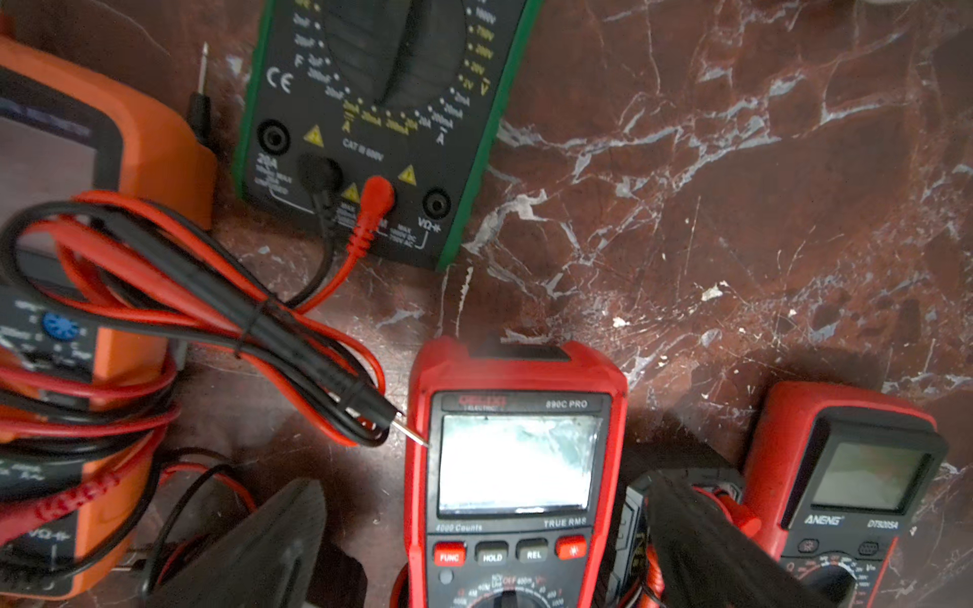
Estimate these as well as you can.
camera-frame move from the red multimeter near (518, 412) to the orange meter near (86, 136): 4.6 inches to the left, 3.0 inches up and 1.2 inches back
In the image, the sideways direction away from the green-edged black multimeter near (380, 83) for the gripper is right.
